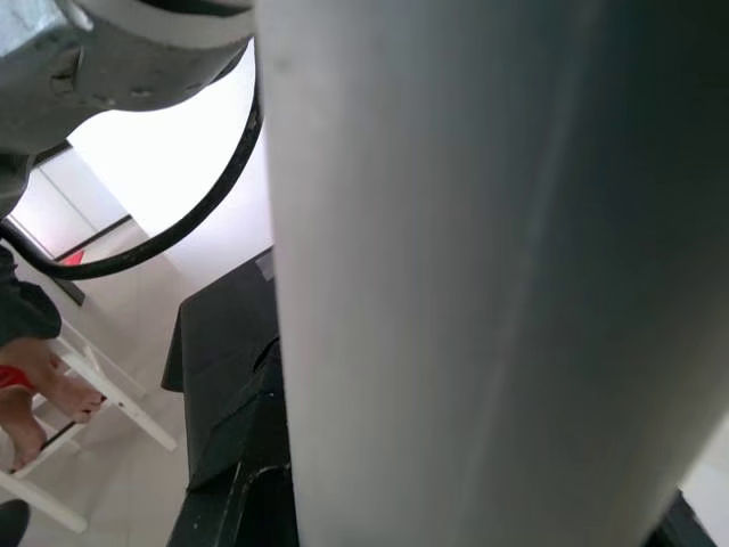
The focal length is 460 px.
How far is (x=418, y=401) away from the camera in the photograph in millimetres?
55

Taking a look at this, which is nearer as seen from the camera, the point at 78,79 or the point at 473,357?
the point at 473,357

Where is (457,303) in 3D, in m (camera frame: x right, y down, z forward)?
(0.010, 0.004, 0.051)

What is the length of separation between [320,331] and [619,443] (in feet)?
0.128

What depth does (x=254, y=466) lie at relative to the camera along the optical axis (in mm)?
63

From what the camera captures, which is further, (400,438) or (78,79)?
(78,79)

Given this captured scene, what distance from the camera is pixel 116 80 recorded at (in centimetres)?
11.4

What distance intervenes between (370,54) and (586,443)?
51 mm

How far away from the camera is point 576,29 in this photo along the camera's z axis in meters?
0.045

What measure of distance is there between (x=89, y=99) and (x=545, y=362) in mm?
130

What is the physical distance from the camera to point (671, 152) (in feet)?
0.150

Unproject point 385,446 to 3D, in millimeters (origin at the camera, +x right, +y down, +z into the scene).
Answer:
(3, 23, 59)

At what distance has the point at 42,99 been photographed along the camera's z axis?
0.125 metres

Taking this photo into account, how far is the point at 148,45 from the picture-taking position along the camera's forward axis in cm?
10.4

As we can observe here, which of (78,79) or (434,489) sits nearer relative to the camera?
(434,489)

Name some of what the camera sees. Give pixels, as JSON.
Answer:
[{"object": "leg", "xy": [25, 370]}]

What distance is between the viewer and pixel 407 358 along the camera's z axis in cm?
5.4
